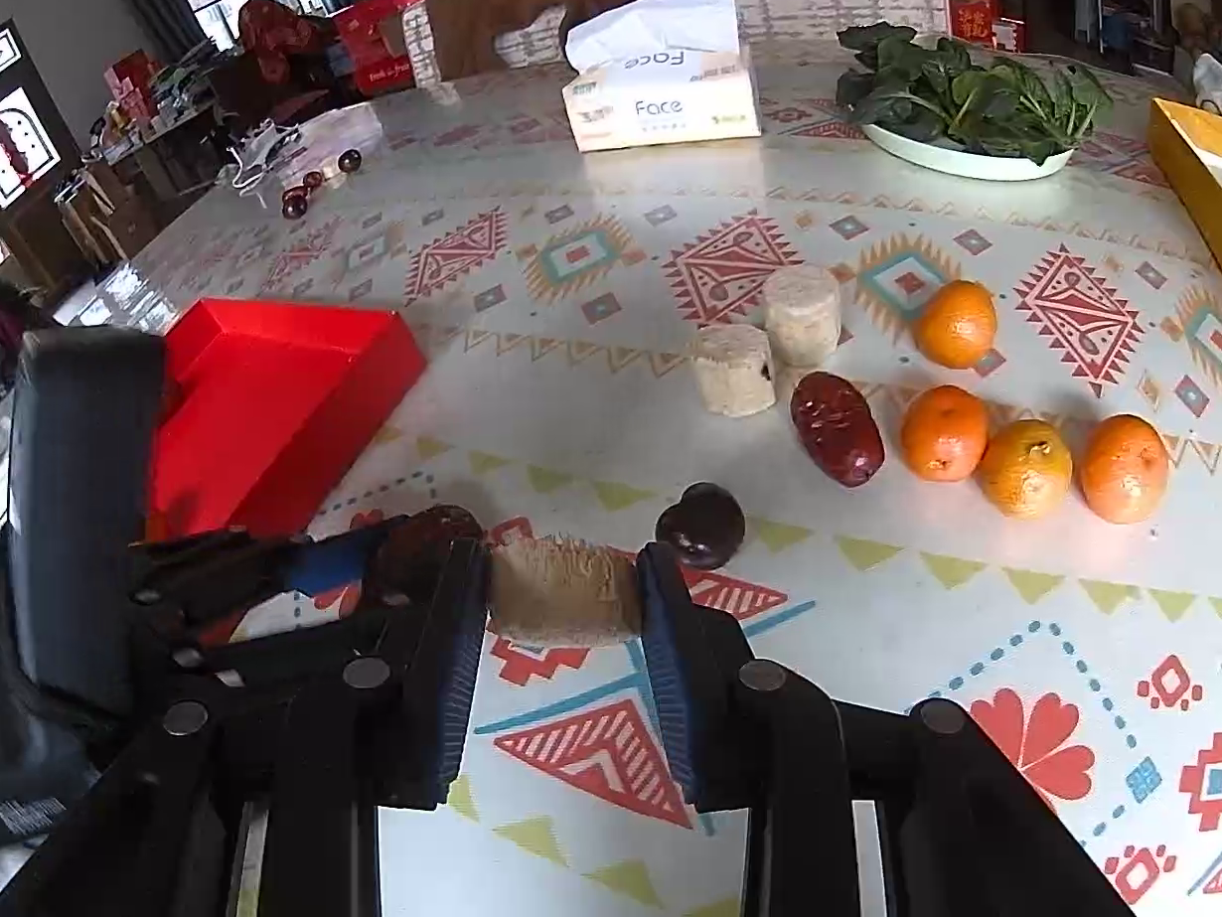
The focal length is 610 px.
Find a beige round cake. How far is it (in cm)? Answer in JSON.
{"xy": [804, 293], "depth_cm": 22.5}
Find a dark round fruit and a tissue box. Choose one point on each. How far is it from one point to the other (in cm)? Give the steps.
Dark round fruit: pixel (704, 527), depth ≈ 18.1 cm
Tissue box: pixel (677, 95), depth ≈ 38.6 cm
Difference in the image plane ≈ 25.5 cm
Depth difference = 38.6 - 18.1 = 20.5 cm
Straight-line distance = √(difference in the image plane² + depth difference²) = √(25.5² + 20.5²) = 32.7 cm
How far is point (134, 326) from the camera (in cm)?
54.0
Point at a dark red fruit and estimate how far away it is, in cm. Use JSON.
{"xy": [832, 418], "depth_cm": 19.0}
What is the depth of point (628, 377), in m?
0.27
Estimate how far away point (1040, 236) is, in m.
0.25
